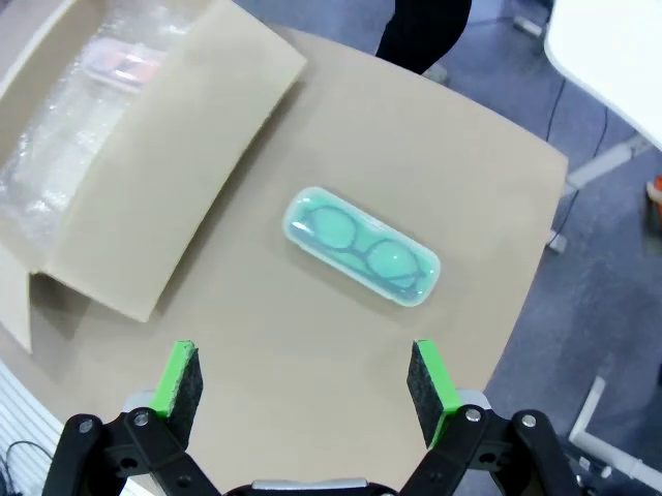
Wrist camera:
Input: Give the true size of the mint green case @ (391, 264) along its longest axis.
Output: 0.164 m
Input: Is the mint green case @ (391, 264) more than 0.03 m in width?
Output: yes
